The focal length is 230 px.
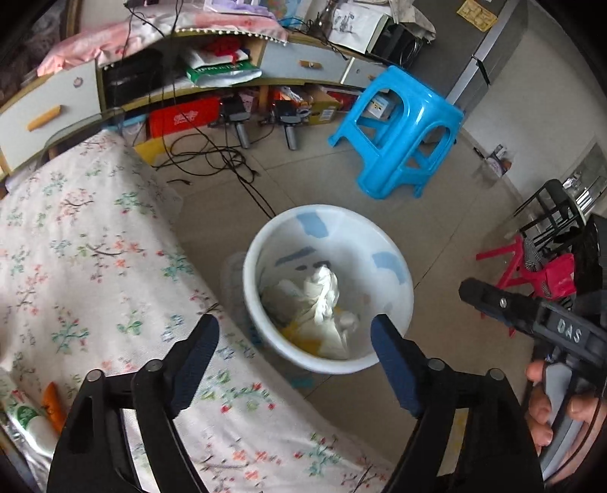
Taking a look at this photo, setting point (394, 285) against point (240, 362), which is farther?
point (394, 285)

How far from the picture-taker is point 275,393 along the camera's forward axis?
5.98 inches

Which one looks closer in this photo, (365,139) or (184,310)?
(184,310)

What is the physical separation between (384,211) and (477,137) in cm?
291.0

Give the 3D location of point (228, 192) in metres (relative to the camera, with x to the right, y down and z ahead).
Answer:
(-0.198, -0.182, 0.635)

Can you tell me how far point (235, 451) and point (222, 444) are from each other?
1.1 cm

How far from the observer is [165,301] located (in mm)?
160

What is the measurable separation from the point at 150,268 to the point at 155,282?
0.045ft

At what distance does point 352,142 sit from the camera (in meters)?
0.821

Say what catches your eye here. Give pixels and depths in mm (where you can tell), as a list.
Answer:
- green-and-white bottle (30, 421)
- white trash bin (360, 265): 316 mm
- cluttered cabinet (189, 76): 525 mm
- floral cloth (95, 265)
- blue stool (398, 128): 645 mm

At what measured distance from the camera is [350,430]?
1.343 feet

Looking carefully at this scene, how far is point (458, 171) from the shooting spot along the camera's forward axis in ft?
4.670

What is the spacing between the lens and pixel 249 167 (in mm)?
711

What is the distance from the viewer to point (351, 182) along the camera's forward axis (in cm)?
84.1

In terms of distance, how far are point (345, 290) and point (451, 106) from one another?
2.504 ft

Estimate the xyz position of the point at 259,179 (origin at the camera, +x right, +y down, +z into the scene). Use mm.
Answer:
(-118, -238, 699)

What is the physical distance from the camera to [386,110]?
1275 millimetres

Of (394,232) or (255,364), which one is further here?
(394,232)
